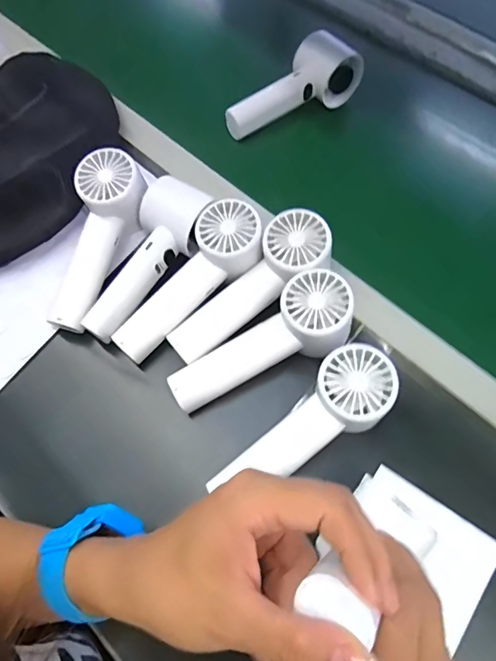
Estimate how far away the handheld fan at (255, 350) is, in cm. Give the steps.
Endpoints: (174, 399), (351, 289)
Real size ≈ 16.5 cm
Apparent size = sqrt((351 - 174)^2 + (399 - 289)^2) = 208 px
Focal length ≈ 460 px
Depth = focal length * real size / apparent size = 460 * 16.5 / 208 = 36.5 cm
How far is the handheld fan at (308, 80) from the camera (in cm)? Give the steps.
Endpoints: (236, 140), (343, 42)
Real size ≈ 15.3 cm
Apparent size = sqrt((343 - 236)^2 + (140 - 42)^2) = 145 px
Depth = focal length * real size / apparent size = 460 * 15.3 / 145 = 48.5 cm
